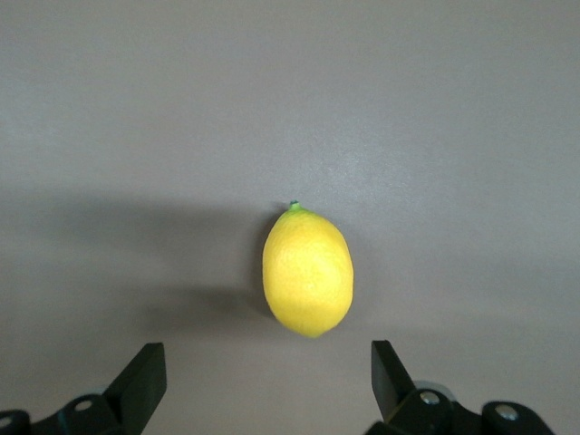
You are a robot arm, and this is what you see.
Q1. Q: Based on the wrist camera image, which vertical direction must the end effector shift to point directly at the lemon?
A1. up

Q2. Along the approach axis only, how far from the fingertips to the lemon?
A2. around 4.9 cm

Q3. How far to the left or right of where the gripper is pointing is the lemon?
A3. right: 2.0 cm

